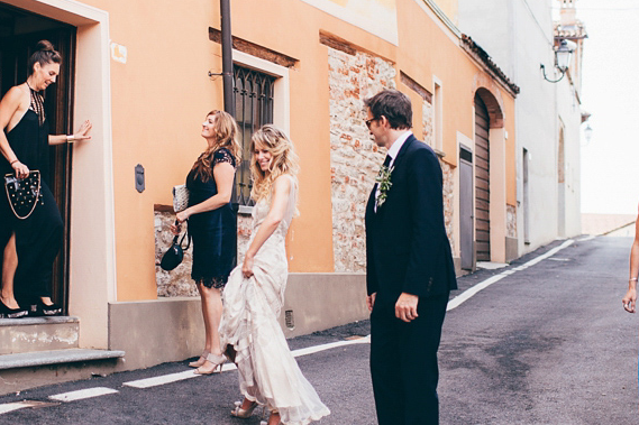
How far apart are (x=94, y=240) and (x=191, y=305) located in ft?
4.15

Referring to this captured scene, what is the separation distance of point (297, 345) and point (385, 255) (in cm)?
448

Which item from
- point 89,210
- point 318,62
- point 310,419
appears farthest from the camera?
point 318,62

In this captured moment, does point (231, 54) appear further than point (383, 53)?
No

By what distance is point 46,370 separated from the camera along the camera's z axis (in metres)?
6.13

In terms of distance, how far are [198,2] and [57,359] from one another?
12.1 feet

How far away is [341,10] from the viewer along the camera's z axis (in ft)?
36.2

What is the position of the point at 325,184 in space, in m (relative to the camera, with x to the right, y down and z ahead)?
(0.06, -0.33, 10.56)

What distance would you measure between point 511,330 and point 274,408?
5.01 m

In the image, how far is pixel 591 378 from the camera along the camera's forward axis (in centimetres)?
710

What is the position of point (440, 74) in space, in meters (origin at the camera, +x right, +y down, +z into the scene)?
(2.10, -2.41, 15.79)

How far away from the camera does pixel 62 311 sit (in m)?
7.00

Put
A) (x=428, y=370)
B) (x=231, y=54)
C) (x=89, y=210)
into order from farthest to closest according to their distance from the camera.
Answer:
1. (x=231, y=54)
2. (x=89, y=210)
3. (x=428, y=370)

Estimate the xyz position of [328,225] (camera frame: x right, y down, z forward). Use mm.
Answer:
(102, 157, 10626)

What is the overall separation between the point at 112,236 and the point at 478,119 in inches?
582

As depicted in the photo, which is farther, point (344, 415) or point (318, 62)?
point (318, 62)

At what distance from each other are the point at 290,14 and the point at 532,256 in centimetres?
1432

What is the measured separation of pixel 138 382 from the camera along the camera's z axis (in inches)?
252

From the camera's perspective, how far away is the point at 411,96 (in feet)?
44.8

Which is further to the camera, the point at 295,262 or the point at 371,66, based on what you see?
the point at 371,66

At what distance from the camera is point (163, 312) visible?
748 centimetres

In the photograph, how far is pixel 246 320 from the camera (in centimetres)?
528

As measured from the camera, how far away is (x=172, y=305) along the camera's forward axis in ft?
24.9
